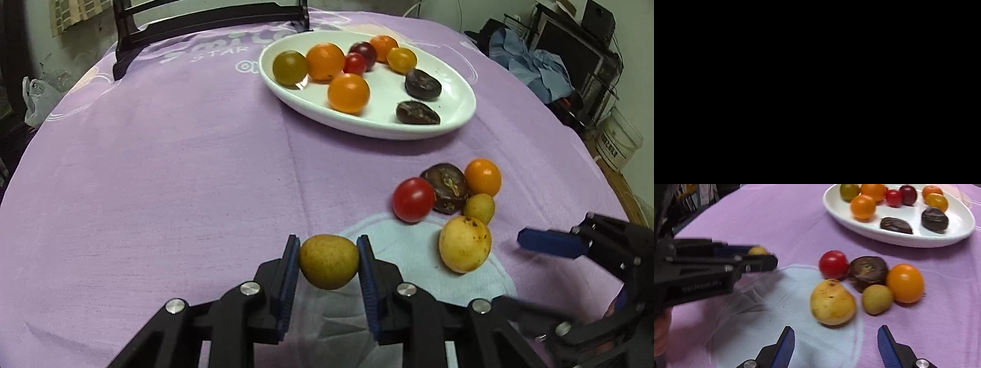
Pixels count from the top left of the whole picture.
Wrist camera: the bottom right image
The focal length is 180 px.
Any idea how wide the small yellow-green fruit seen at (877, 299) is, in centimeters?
2.8 centimeters

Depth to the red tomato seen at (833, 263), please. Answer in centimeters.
17.5 centimeters

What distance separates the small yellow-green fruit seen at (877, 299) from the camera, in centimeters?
14.6 centimeters

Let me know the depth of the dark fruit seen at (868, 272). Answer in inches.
6.6 inches

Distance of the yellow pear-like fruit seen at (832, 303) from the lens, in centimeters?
13.7 centimeters

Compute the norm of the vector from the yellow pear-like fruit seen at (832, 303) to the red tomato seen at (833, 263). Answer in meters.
0.051 meters

